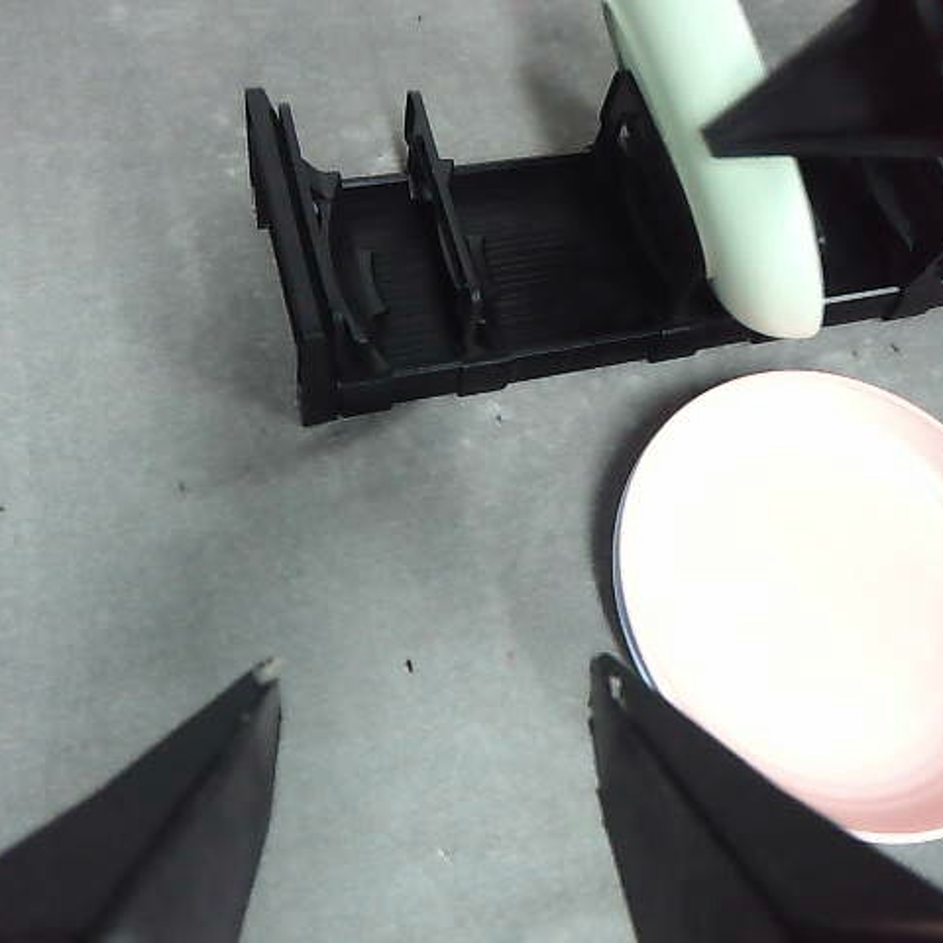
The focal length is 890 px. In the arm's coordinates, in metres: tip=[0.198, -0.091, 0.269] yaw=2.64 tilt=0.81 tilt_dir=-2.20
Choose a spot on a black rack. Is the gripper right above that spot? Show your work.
Black rack: pixel (411, 299)
Going straight down, the gripper lands at: (358, 822)
Offset right in the picture ≈ 0.016 m
Offset up in the picture ≈ 0.232 m
Picture right, in the arm's axes = (cos(yaw), sin(yaw)) = (cos(2.64), sin(2.64)) = (-0.877, 0.481)
Picture up, in the arm's axes = (-sin(yaw), cos(yaw)) = (-0.481, -0.877)
Move = offset right × picture right + offset up × picture up = 0.016 × (-0.877, 0.481) + 0.232 × (-0.481, -0.877) = (-0.126, -0.196) m
Target = tip + move = (0.198, -0.091) + (-0.126, -0.196) = (0.072, -0.287) m
Length of the move = √((-0.126)² + (-0.196)²) = 0.233 m
Lined up (within 0.02 m)? 0.233 ≥ 0.02, so no
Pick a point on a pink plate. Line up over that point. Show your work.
Pink plate: pixel (835, 580)
Going straight down, the gripper lands at: (358, 822)
Offset right in the picture ≈ 0.212 m
Offset up in the picture ≈ 0.102 m
Picture right, in the arm's axes = (cos(yaw), sin(yaw)) = (cos(2.64), sin(2.64)) = (-0.877, 0.481)
Picture up, in the arm's axes = (-sin(yaw), cos(yaw)) = (-0.481, -0.877)
Move = offset right × picture right + offset up × picture up = 0.212 × (-0.877, 0.481) + 0.102 × (-0.481, -0.877) = (-0.235, 0.013) m
Target = tip + move = (0.198, -0.091) + (-0.235, 0.013) = (-0.037, -0.078) m
Length of the move = √((-0.235)² + 0.013²) = 0.235 m
Lined up to begin with (within 0.02 m)? 0.235 ≥ 0.02, so no
